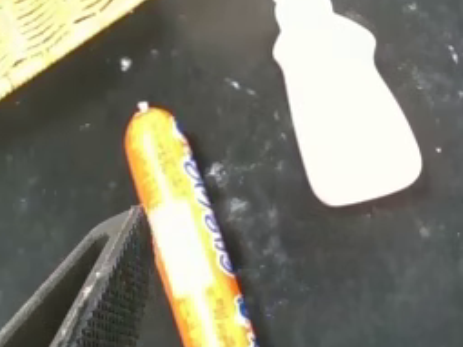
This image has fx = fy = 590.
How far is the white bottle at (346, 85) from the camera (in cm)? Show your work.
Real span ≈ 4.7 cm
Edges: (289, 103), (379, 76)
Apparent span = √((379 − 289)² + (103 − 76)²) = 94 px
Depth = focal length × real span / apparent span = 590 × 4.7 / 94 = 29.5 cm
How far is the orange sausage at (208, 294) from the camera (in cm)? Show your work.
Real span ≈ 2.8 cm
Edges: (173, 306), (237, 285)
Apparent span = √((237 − 173)² + (306 − 285)²) = 67 px
Depth = focal length × real span / apparent span = 590 × 2.8 / 67 = 24.7 cm
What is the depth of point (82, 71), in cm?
29.4
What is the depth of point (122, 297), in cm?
9.7
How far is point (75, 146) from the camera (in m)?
0.282
